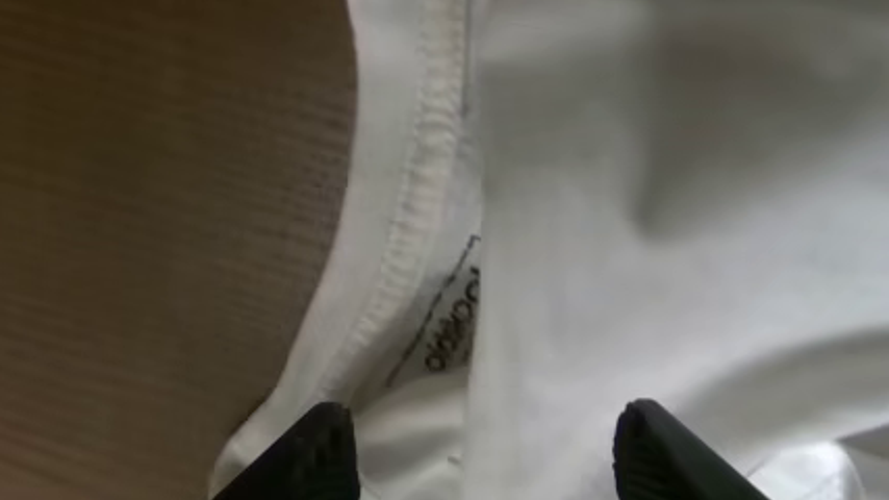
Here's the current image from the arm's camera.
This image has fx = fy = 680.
the move, not forward, that aims the claw at the creased T-shirt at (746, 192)? Reply in plain English.

Adjust 44 mm right and 23 mm up.

How far forward of the tool tip is the creased T-shirt, along the tool axis? Reply in plain English.

Approximately 31 mm.

